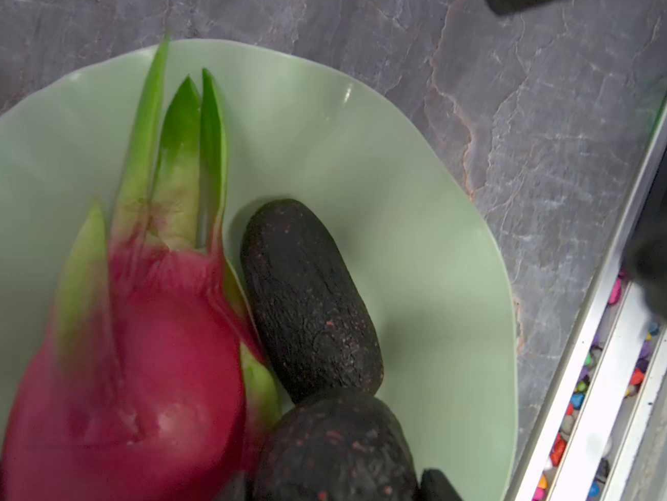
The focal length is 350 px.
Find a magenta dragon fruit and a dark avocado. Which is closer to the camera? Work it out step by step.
Magenta dragon fruit: pixel (129, 409), depth ≈ 9.1 cm
Dark avocado: pixel (311, 303), depth ≈ 13.7 cm
Depths: 9.1 < 13.7
Closer to the camera: magenta dragon fruit
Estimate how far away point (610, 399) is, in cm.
20.2
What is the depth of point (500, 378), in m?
0.127
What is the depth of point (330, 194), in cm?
16.0
